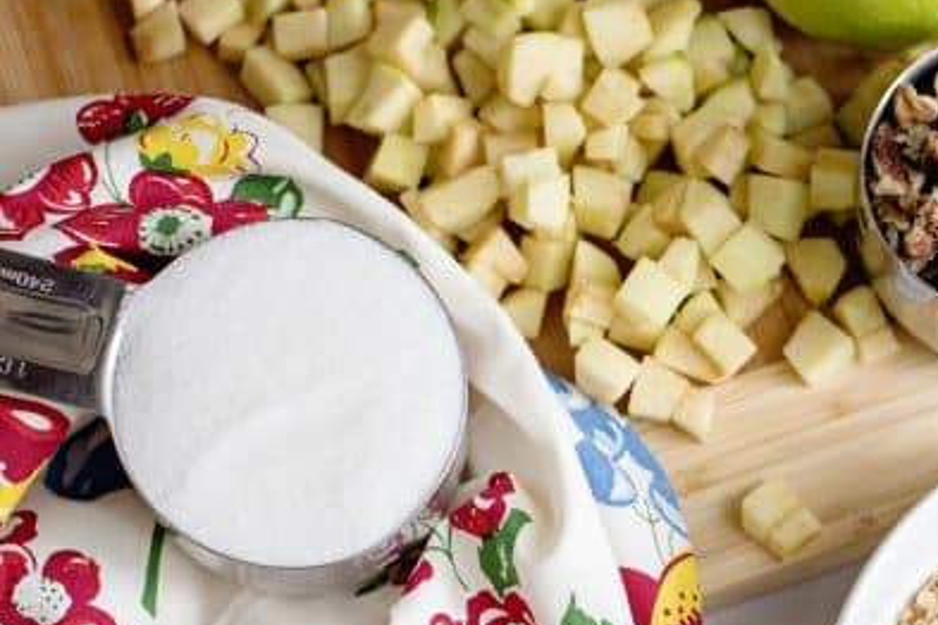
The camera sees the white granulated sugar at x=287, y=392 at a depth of 715 mm.
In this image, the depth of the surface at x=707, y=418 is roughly 770 mm.
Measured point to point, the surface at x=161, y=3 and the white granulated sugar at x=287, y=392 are 127 mm apart.
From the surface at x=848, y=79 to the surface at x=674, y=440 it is 105 mm.
